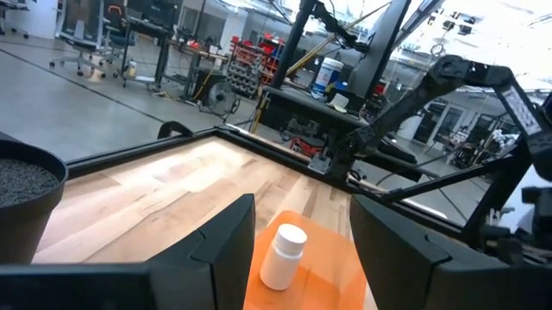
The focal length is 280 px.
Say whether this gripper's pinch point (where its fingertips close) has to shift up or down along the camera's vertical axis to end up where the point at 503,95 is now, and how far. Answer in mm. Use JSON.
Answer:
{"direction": "up", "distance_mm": 137}

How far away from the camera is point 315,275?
0.391 meters

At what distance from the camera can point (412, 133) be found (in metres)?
4.335

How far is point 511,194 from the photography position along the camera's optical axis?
2.166ft

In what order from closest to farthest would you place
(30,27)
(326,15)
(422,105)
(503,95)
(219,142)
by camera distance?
1. (503,95)
2. (422,105)
3. (219,142)
4. (326,15)
5. (30,27)

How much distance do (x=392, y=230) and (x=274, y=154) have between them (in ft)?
2.513

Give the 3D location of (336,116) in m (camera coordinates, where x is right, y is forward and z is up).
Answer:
(0.215, 1.029, 0.153)

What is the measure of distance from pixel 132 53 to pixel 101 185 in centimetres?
507.2

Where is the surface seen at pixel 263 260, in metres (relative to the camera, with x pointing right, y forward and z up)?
(-0.020, 0.365, -0.134)

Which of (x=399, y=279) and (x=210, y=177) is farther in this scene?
(x=210, y=177)

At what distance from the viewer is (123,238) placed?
1.158 ft

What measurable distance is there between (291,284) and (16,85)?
4056 millimetres

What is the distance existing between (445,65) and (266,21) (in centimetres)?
440.8

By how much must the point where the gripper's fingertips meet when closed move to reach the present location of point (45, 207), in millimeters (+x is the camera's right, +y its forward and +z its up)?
(-207, 123, -22)

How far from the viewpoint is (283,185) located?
0.679 m

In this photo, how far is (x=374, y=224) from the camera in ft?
0.276

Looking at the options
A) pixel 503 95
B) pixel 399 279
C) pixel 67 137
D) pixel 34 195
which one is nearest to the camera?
pixel 399 279

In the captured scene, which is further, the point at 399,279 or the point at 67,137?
the point at 67,137

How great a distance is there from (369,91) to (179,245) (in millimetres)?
1018

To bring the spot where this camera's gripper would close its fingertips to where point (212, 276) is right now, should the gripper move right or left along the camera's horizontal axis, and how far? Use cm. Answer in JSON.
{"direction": "left", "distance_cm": 2.4}

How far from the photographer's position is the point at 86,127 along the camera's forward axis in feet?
8.528

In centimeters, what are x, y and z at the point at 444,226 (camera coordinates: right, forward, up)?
(44.5, 74.2, -18.4)

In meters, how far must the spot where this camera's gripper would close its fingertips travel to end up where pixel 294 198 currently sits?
0.527

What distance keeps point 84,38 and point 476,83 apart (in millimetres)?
5822

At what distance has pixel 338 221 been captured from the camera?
1.935 feet

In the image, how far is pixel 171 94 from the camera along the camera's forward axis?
14.446 feet

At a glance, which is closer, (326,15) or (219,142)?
(219,142)
